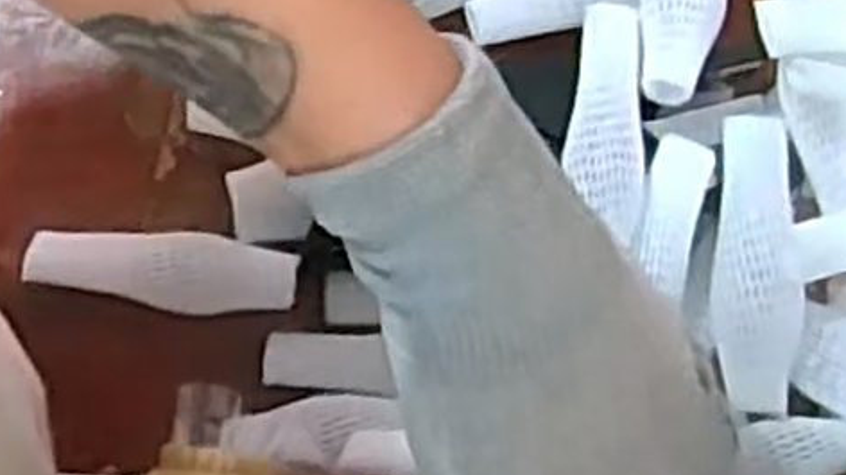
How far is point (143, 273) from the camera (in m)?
0.43
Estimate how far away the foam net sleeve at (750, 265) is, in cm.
41.1
